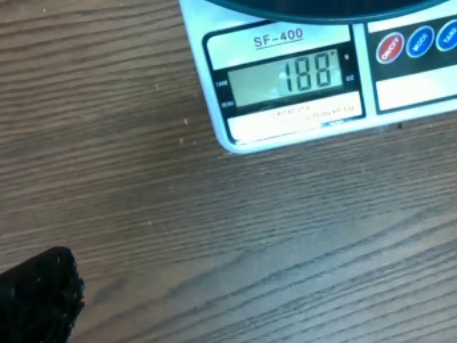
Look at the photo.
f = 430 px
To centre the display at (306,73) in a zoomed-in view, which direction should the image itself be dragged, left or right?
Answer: left
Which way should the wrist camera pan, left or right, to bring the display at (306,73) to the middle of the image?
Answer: right
